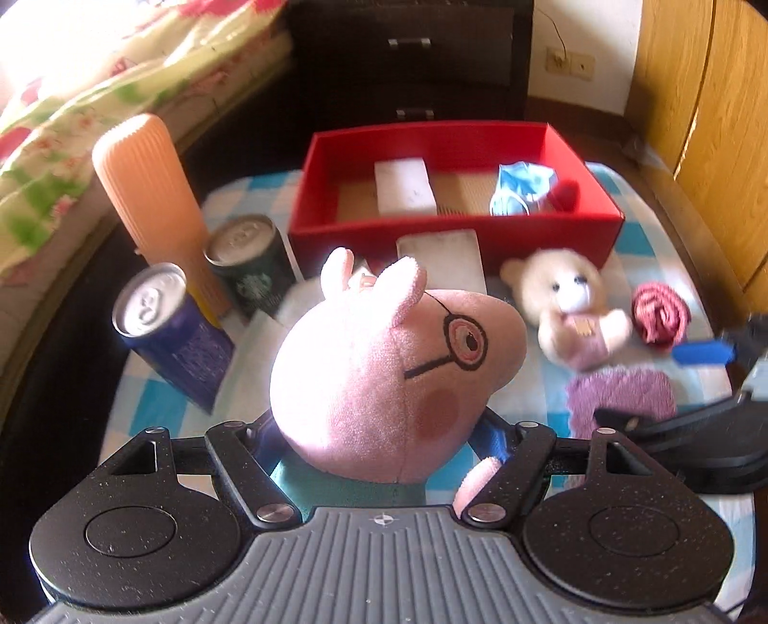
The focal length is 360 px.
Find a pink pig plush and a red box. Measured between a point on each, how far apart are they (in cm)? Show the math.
Pink pig plush: at (384, 379), depth ≈ 9.3 cm
Red box: at (451, 226), depth ≈ 25.1 cm
Difference across the image ≈ 9.9 cm
Depth difference = 25.1 - 9.3 = 15.8 cm
Total distance = √(difference across the image² + depth difference²) = √(9.9² + 15.8²) = 18.6 cm
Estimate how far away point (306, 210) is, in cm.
29.3
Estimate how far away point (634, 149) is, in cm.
84.4
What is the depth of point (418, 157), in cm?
38.1
